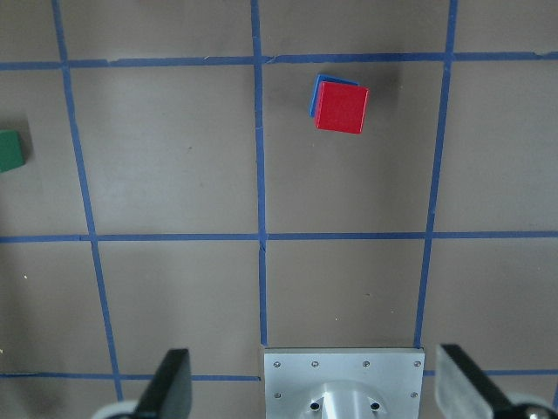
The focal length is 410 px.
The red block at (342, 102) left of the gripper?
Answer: No.
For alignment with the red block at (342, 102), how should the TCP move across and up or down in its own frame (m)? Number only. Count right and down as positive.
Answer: (0.052, -0.140)
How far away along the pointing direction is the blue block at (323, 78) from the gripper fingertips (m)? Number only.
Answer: 0.331
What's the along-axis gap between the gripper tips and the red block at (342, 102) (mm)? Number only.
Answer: 286
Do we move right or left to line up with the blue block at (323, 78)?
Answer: right
